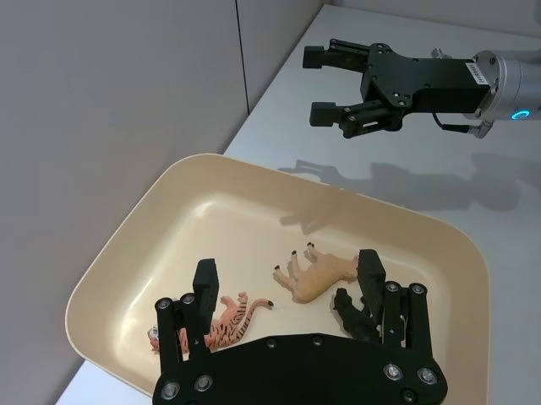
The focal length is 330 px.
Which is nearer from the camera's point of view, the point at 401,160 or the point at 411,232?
the point at 411,232

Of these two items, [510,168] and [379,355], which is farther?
[510,168]

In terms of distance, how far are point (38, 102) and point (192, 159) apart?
0.19 metres

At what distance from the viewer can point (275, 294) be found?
1.254 feet

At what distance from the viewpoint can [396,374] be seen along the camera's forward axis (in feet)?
0.36

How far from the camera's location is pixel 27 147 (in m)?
0.22

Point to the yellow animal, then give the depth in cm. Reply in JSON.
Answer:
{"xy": [316, 274], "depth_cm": 38.9}

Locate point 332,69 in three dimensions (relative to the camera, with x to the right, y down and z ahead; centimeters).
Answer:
(12.5, -26.5, 68.7)

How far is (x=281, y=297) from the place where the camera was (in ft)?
1.25

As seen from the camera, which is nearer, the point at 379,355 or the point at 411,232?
the point at 379,355

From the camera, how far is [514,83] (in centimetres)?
27.7

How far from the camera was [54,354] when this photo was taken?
0.30 m

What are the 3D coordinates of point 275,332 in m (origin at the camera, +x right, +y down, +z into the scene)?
(0.003, 0.145, 0.355)

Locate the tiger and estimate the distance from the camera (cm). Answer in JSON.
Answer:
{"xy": [227, 325], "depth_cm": 34.5}

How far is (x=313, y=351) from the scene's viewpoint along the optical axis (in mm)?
118

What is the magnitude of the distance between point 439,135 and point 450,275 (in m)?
0.28

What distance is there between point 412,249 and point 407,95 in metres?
0.20

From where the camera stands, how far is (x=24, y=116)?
0.698 ft

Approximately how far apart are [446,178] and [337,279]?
254 millimetres
